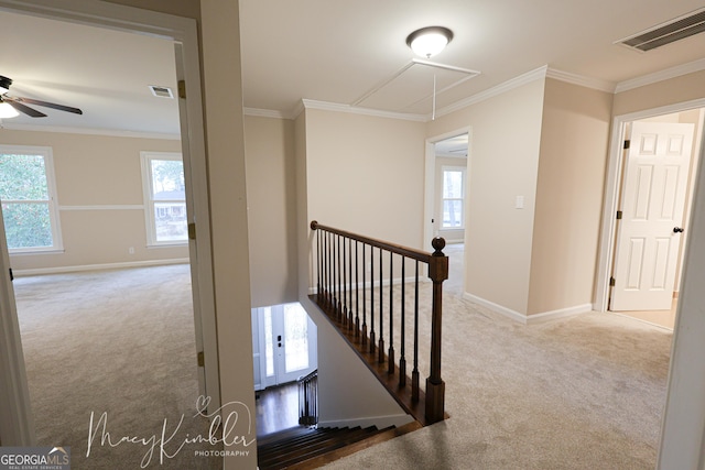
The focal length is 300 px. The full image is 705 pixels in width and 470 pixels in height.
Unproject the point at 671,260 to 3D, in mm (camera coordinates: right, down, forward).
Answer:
(3388, 269, 3221)

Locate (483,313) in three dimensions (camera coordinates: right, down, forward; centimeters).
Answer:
(136, 81, 315)

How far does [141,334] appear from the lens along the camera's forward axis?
2822mm

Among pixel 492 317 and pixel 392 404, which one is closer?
pixel 392 404

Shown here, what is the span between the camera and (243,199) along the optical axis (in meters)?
1.41

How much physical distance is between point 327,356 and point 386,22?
10.3 ft

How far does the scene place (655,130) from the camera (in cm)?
301

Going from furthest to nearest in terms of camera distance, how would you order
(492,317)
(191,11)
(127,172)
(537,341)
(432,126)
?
(127,172)
(432,126)
(492,317)
(537,341)
(191,11)

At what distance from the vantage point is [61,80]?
2979 millimetres

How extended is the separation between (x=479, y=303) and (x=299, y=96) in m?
3.05

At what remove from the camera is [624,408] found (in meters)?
1.76

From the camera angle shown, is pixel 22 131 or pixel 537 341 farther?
pixel 22 131

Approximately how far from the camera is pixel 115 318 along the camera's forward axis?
3.17m

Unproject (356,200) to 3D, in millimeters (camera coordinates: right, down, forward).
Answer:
(49, -437, 3883)

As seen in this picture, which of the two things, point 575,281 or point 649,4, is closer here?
point 649,4

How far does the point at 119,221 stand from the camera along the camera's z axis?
532cm

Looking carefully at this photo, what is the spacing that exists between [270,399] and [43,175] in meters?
5.43

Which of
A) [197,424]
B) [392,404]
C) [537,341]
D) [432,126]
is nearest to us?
[197,424]

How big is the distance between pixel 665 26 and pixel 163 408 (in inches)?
159

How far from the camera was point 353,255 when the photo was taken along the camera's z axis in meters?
3.85

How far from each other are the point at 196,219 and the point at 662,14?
9.78 feet

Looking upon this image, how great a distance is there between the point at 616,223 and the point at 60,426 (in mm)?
4710

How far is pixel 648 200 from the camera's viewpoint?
309cm
